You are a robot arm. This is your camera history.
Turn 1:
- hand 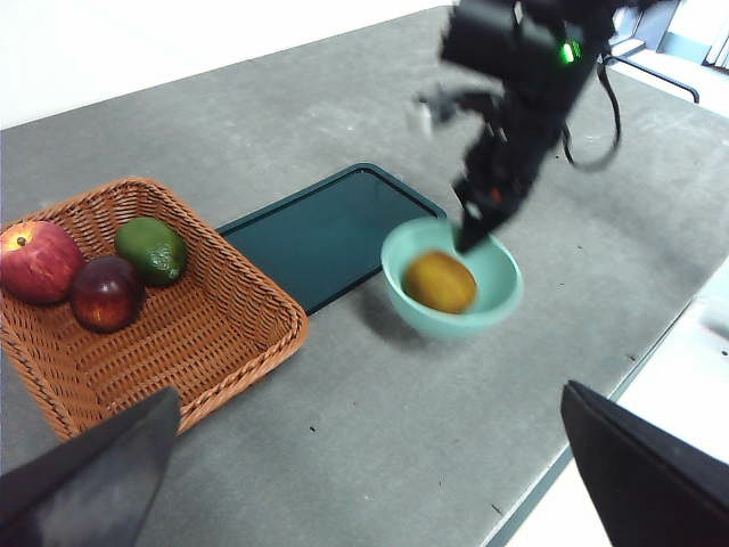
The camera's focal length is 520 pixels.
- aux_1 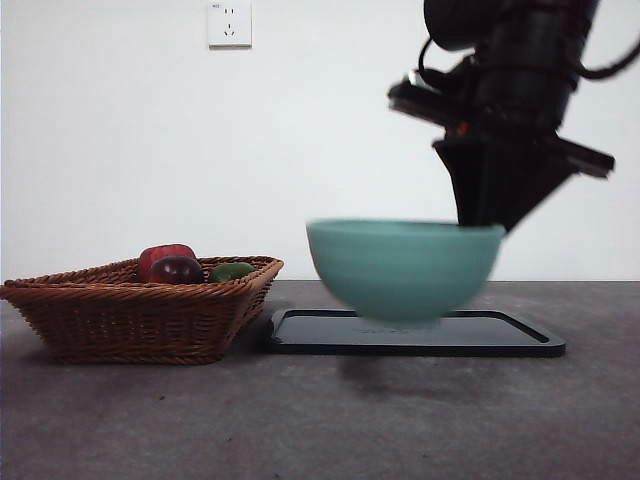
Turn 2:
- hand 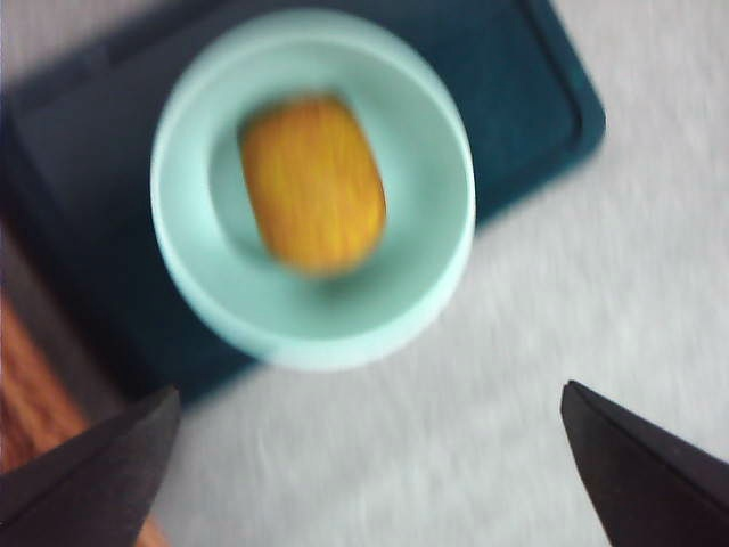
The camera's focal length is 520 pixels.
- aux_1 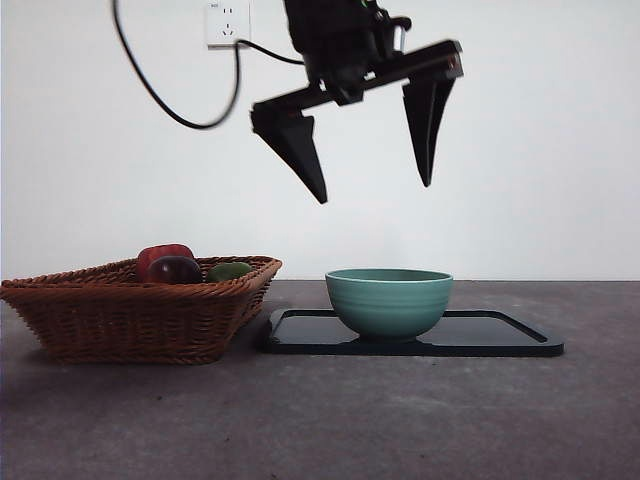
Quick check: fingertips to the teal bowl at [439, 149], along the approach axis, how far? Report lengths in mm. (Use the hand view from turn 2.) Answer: 117
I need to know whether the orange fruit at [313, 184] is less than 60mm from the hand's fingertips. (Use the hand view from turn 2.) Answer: nope
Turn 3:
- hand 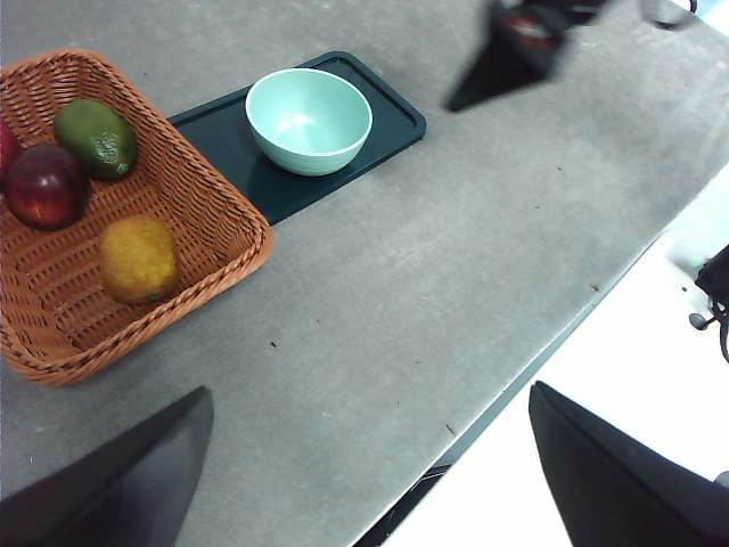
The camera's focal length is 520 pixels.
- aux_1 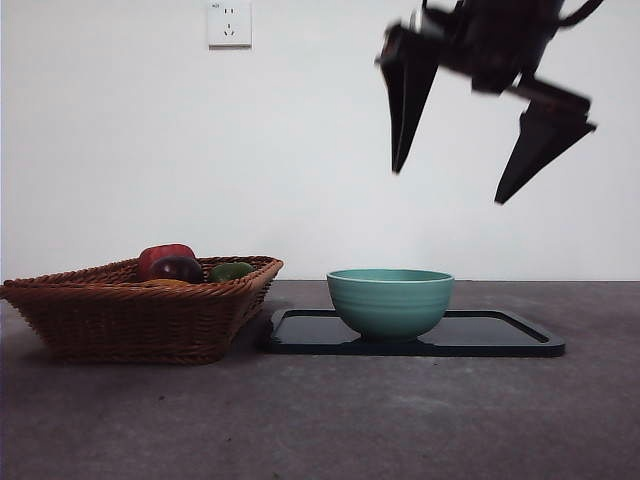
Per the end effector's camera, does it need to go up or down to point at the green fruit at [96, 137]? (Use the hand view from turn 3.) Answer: up
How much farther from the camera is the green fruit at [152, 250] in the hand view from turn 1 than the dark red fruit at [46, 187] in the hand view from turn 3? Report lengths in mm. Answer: 90
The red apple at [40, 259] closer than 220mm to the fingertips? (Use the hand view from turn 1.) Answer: nope
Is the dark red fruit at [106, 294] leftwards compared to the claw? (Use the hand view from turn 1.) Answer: yep
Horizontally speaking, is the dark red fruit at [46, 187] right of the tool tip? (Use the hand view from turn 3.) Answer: nope
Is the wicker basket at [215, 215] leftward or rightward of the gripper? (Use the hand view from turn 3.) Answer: left
